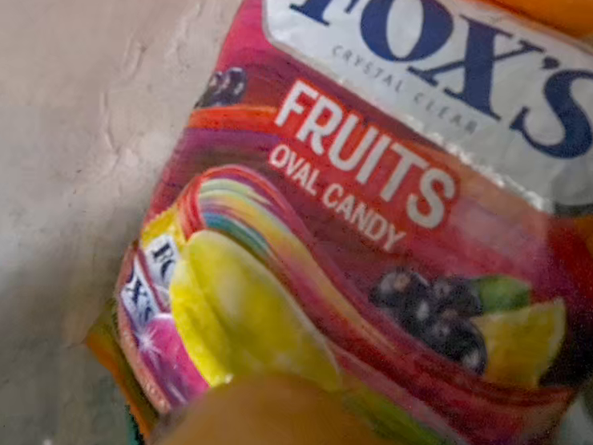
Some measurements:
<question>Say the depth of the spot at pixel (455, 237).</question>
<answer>around 3.9 in</answer>
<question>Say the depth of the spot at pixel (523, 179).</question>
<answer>around 3.7 in</answer>
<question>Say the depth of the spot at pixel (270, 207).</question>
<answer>around 4.6 in</answer>
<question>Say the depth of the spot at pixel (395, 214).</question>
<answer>around 4.1 in</answer>
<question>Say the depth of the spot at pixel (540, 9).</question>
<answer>around 3.9 in</answer>
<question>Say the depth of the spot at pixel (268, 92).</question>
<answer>around 4.7 in</answer>
